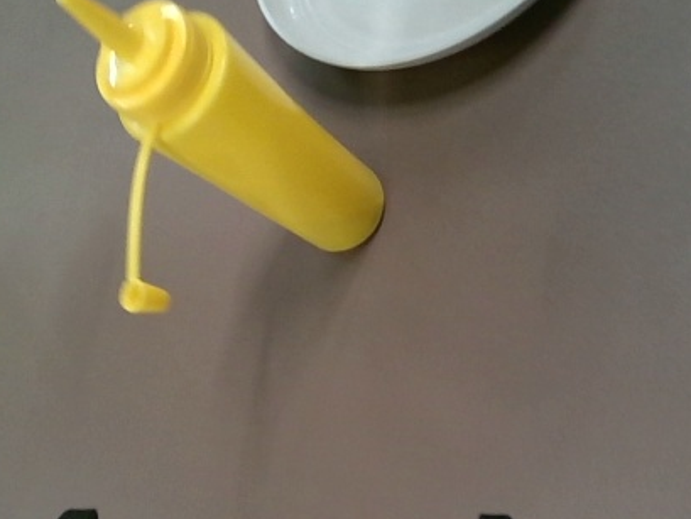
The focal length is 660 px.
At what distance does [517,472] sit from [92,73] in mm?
388

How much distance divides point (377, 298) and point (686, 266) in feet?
0.44

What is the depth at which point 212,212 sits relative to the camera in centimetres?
37.8

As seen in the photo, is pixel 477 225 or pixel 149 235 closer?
pixel 477 225

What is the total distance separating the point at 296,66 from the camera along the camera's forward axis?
0.38 metres

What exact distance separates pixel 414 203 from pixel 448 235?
0.03 meters

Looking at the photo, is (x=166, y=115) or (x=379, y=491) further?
(x=379, y=491)

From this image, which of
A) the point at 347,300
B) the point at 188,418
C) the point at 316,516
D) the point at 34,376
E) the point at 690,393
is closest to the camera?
the point at 690,393

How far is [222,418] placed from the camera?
0.34 metres

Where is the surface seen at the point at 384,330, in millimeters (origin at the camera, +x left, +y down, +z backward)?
(-18, 34, -308)

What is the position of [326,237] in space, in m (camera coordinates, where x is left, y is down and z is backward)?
(0.009, -0.010, -0.309)

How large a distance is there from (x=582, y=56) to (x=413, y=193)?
9.7 cm

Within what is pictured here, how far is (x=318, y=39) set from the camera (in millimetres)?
354

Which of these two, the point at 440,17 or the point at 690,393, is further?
the point at 440,17

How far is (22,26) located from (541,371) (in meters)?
0.48

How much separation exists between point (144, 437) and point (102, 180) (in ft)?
0.57

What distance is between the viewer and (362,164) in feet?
1.03

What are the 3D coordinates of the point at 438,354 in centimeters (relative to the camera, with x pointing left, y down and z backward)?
(-4.2, 4.3, -29.3)

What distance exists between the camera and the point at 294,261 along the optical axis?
0.34 meters

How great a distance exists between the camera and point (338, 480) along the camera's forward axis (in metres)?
0.30

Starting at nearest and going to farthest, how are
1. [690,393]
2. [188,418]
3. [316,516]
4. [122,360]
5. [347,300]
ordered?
[690,393], [316,516], [347,300], [188,418], [122,360]

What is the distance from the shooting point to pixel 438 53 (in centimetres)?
30.4

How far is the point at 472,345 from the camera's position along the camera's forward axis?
0.29m
